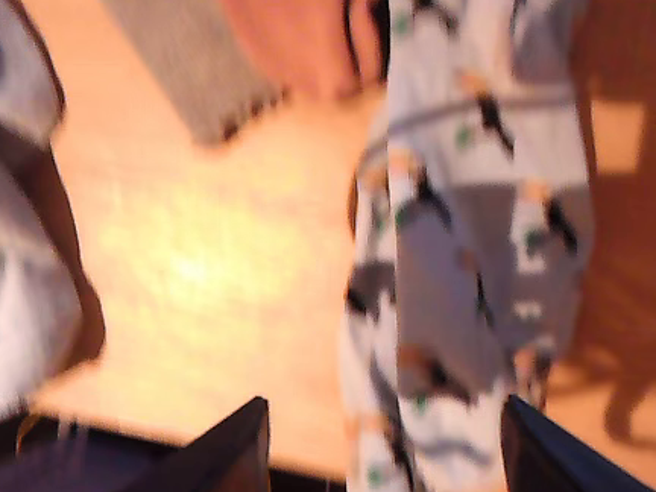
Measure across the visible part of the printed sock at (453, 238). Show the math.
Physical size: about 8.5 cm
Opposite edges: (354, 232), (592, 248)
Apparent size = sqrt((592 - 354)^2 + (248 - 232)^2) = 239 px
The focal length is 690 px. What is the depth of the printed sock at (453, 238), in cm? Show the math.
Distance from the camera = focal length * physical size / apparent size = 690 * 8.5 / 239 = 24.5 cm
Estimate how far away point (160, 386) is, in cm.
27.5
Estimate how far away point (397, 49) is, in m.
0.223
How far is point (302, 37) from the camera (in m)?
0.226
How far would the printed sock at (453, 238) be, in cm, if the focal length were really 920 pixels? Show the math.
Distance from the camera = focal length * physical size / apparent size = 920 * 8.5 / 239 = 32.7 cm
